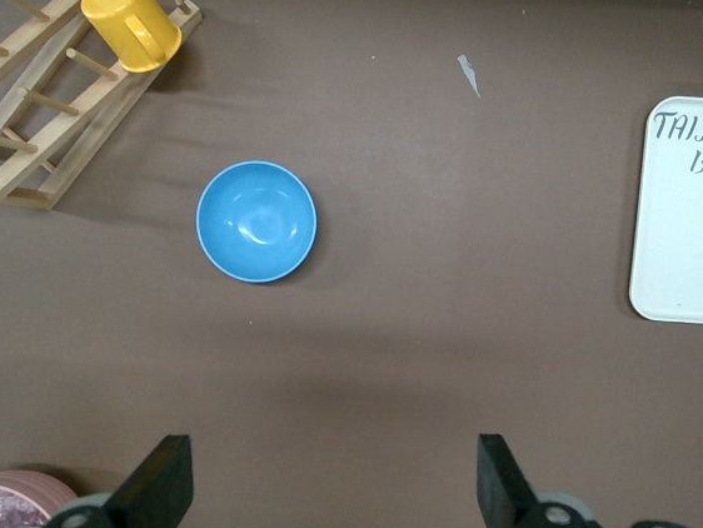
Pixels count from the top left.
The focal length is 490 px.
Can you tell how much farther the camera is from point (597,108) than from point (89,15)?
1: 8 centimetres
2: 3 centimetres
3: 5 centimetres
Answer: 1
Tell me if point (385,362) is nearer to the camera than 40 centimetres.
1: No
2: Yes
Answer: 1
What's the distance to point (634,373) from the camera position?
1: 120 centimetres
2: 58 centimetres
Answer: 2
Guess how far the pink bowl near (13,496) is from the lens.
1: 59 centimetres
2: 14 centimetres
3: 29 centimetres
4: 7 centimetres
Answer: 1
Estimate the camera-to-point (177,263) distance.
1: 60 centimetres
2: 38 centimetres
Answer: 1
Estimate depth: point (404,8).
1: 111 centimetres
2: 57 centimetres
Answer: 2
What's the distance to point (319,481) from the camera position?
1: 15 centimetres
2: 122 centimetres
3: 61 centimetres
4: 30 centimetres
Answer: 3
